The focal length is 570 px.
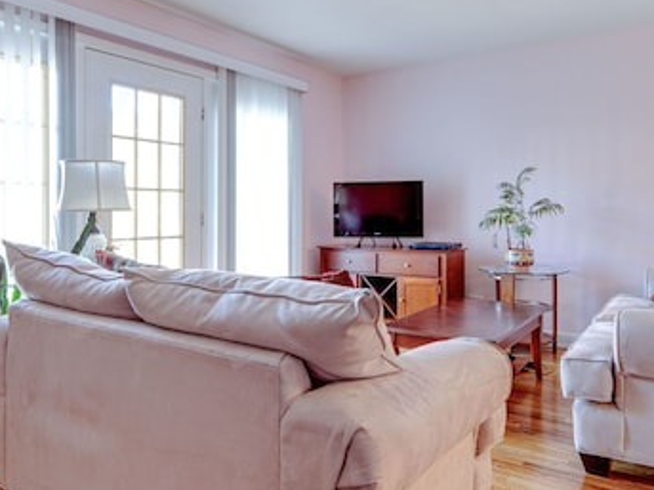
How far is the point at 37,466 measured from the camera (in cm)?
180

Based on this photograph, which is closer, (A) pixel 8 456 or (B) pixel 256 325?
(B) pixel 256 325

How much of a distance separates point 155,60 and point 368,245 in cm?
240

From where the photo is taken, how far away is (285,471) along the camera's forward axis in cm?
121

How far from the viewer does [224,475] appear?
4.31 feet

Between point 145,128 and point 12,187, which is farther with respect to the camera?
point 145,128

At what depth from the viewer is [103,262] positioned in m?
2.13

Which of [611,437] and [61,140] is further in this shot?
[61,140]

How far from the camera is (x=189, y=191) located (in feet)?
12.6

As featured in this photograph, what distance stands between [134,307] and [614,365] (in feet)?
5.70

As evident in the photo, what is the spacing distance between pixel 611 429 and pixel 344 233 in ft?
9.66

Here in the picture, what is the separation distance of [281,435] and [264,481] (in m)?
0.12

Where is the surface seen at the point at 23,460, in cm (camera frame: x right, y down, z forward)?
(-96, 68, 185)

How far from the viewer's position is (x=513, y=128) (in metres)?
4.44

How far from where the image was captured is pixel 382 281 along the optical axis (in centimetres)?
467

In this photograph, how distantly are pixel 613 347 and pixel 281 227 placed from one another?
9.48ft

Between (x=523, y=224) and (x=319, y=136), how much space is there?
6.44ft

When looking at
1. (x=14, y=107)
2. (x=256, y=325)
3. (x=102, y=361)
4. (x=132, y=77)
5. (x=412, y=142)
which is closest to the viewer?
(x=256, y=325)

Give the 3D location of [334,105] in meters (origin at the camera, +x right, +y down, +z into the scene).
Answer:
(0.07, -1.33, 5.26)

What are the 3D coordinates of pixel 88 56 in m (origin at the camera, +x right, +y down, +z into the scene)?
(-1.37, -1.09, 3.16)

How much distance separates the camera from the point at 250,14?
12.0ft

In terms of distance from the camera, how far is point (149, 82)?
11.5 feet

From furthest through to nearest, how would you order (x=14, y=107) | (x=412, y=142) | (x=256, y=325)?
(x=412, y=142)
(x=14, y=107)
(x=256, y=325)
